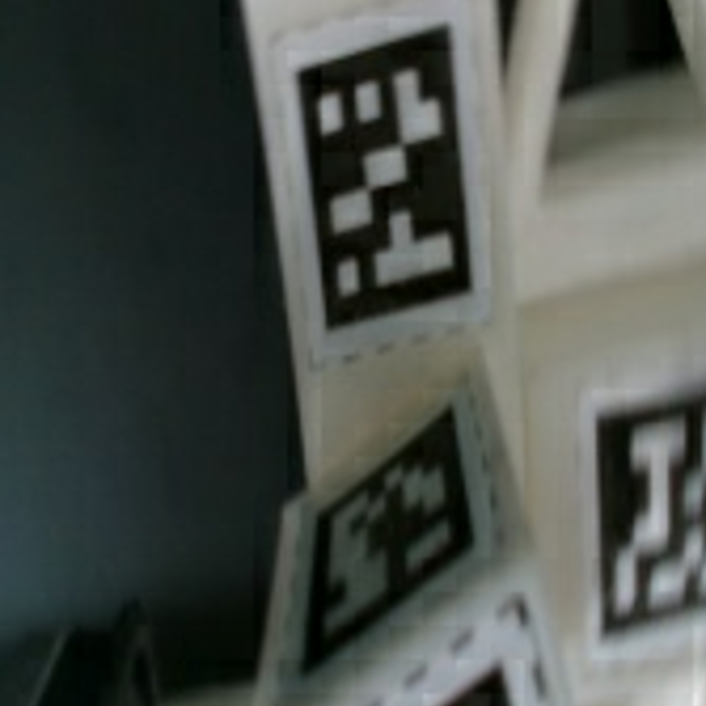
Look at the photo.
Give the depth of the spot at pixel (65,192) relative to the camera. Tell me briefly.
About 18.8 centimeters from the camera.

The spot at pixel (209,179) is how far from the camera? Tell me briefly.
The depth is 18.6 centimeters.

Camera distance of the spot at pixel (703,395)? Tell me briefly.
Roughly 9.2 centimeters from the viewpoint.

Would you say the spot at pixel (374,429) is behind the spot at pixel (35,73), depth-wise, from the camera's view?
no

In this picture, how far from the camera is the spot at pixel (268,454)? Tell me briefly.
20.2 centimeters, roughly.

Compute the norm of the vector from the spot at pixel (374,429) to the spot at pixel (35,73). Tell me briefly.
Around 13.2 centimeters, point to point.

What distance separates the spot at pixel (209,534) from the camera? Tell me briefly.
Maybe 20.7 centimeters.

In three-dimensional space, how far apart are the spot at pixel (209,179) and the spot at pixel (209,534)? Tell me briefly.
About 6.2 centimeters, straight-line.

